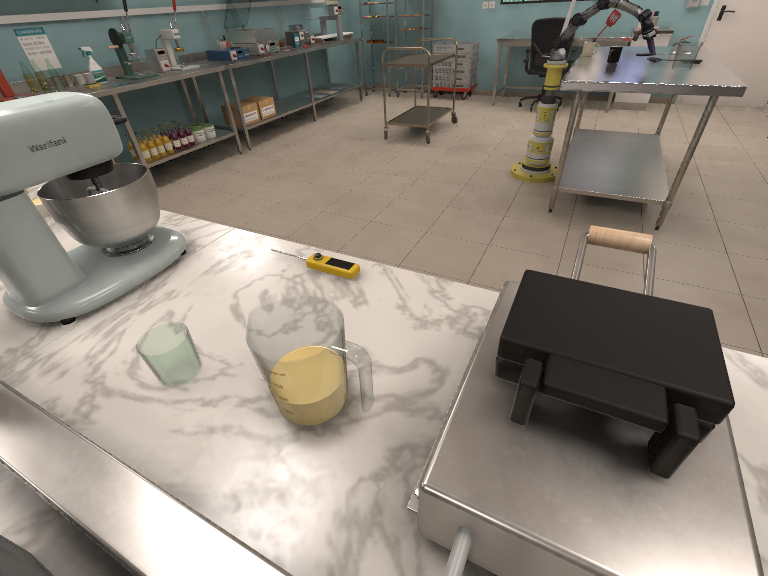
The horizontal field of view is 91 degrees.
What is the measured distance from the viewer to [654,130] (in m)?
4.326

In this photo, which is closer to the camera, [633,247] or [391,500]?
[391,500]

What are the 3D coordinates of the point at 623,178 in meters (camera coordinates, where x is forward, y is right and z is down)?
(2.807, 1.767, -0.808)

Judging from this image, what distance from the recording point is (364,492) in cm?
44.9

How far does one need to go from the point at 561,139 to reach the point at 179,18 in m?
4.315

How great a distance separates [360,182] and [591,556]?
3.461m

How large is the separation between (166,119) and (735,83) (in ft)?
15.795

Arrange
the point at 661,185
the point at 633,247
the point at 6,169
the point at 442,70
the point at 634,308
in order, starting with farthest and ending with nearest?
the point at 442,70 → the point at 661,185 → the point at 6,169 → the point at 633,247 → the point at 634,308

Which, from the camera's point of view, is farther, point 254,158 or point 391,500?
point 254,158

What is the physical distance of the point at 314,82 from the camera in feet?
20.136

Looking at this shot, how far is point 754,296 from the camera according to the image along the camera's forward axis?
79.28 inches

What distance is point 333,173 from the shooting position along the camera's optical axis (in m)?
3.741

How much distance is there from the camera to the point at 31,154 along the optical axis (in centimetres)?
64.2

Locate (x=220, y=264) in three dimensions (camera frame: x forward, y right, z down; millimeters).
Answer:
(861, -370, -53)

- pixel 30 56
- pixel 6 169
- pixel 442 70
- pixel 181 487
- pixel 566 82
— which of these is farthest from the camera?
pixel 442 70

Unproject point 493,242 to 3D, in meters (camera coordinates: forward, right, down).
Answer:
(2.572, 0.740, -0.308)

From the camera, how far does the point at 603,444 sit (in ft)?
1.203

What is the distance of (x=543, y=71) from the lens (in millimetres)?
4891

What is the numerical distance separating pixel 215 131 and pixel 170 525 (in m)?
4.693

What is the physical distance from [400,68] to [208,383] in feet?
22.062

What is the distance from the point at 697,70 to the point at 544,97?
3.229 ft

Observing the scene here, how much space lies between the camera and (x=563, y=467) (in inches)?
13.82

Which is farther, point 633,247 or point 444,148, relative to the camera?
point 444,148
